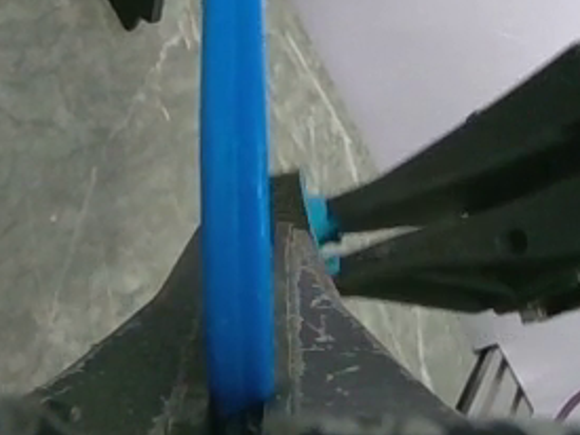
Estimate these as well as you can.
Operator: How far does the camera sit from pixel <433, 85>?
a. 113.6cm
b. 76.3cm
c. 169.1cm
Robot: b.
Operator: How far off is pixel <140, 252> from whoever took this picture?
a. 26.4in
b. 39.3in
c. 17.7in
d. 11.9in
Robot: c.
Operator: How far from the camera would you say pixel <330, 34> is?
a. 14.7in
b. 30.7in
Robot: b.
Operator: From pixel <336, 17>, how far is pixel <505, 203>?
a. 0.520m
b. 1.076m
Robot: a.
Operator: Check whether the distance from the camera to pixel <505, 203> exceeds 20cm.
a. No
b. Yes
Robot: b.
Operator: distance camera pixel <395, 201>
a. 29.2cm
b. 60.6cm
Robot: a.
